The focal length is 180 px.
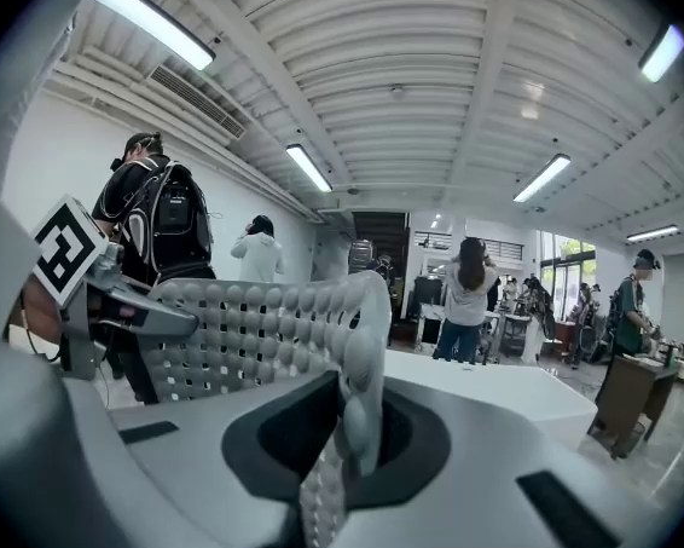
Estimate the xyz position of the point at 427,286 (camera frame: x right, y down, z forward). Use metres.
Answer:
(1.737, 0.241, 3.532)

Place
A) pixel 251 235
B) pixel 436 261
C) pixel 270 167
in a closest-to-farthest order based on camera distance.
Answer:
pixel 251 235
pixel 270 167
pixel 436 261

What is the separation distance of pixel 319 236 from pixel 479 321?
4519 mm

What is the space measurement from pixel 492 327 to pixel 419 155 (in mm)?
3285

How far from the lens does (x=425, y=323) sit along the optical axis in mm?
2873

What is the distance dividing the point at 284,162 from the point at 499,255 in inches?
197.42

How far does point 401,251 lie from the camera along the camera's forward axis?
419.5 centimetres

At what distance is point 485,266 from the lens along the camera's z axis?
139.6cm

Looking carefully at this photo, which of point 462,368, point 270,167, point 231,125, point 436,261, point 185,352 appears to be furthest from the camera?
point 436,261

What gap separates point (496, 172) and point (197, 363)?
3.460 metres

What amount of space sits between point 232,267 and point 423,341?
136.02 inches

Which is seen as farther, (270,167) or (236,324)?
(270,167)

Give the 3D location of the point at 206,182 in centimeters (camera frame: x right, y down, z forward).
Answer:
(-193.3, -132.8, 210.3)

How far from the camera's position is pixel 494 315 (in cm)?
268.2

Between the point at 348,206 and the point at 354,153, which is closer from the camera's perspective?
the point at 354,153

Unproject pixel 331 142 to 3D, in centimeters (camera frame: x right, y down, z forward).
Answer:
(-13.1, -174.1, 212.2)

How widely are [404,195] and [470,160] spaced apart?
5.034 ft

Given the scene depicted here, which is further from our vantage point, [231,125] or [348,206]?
[348,206]

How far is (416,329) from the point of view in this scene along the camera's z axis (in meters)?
3.126

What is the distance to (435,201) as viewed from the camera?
3250 mm

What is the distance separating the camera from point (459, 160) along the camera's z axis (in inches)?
75.27

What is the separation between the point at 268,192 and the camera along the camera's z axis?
3.147 metres

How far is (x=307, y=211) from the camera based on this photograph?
157.26 inches
